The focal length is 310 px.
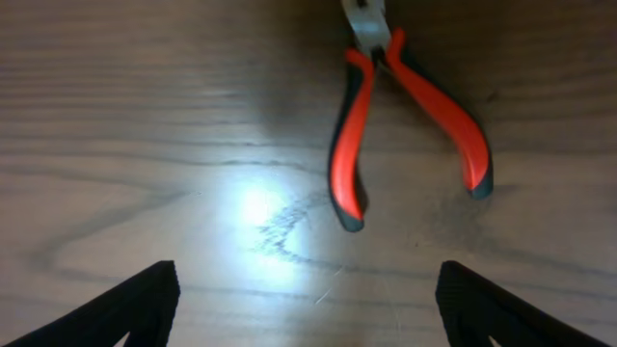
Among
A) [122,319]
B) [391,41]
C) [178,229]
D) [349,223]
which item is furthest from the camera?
[178,229]

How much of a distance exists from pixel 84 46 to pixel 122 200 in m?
0.075

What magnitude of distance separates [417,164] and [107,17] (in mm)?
151

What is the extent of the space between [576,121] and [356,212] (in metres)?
0.102

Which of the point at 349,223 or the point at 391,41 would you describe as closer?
the point at 391,41

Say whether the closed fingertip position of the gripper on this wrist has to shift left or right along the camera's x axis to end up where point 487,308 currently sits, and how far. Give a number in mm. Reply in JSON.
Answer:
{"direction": "right", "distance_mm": 42}

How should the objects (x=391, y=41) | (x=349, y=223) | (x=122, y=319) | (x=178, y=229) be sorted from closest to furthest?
(x=122, y=319)
(x=391, y=41)
(x=349, y=223)
(x=178, y=229)

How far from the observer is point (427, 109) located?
0.127 metres

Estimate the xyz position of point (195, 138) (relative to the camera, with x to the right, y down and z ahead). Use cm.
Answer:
(-5.2, -1.6, 14.8)

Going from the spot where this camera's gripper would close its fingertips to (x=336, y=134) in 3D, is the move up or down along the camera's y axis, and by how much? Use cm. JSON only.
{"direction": "up", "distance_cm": 5.2}

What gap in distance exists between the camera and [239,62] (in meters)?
0.136

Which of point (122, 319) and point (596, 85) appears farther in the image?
point (596, 85)

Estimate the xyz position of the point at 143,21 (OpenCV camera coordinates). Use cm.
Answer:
(-7.0, -6.4, 13.3)

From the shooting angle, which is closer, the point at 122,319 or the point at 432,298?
the point at 122,319

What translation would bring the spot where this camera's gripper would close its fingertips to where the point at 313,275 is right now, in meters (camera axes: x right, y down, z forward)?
(0.005, 0.021, 0.075)

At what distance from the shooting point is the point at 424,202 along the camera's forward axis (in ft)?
0.495

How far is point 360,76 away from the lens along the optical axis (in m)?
0.124

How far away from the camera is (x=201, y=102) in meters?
0.143

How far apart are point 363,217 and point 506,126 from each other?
75 mm

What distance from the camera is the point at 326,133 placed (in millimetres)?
143

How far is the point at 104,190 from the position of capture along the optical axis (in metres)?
0.161

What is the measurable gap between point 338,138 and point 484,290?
0.260 feet

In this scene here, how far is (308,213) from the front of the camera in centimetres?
15.7

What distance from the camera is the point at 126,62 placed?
0.139m

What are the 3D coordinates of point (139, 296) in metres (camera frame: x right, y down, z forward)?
(-0.039, 0.029, 0.074)

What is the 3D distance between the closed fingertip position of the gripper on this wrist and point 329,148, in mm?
69
